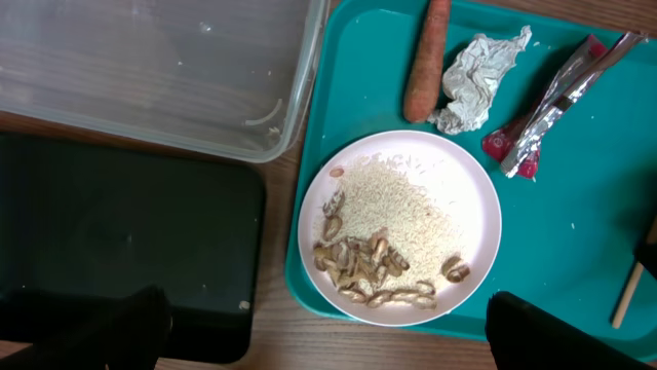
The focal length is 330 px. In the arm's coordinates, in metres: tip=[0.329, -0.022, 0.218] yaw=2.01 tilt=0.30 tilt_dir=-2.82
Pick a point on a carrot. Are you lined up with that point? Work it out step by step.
Carrot: at (423, 87)
Where the gripper would land: (319, 187)
Error right in the image: about 0.085 m
Error up in the image: about 0.087 m
Image right, in the arm's axes = (cos(yaw), sin(yaw)) = (cos(2.01), sin(2.01)) = (-0.425, 0.905)
Image up, in the arm's axes = (-sin(yaw), cos(yaw)) = (-0.905, -0.425)
Move = error right * image right + error up * image up = 0.085 * (-0.425, 0.905) + 0.087 * (-0.905, -0.425) = (-0.115, 0.040) m
Goal = tip + move = (0.329, -0.022) + (-0.115, 0.040) = (0.214, 0.018) m
Length of the move = sqrt((-0.115)^2 + 0.040^2) = 0.122 m
Lined up (within 0.02 m)? 0.122 >= 0.02, so no
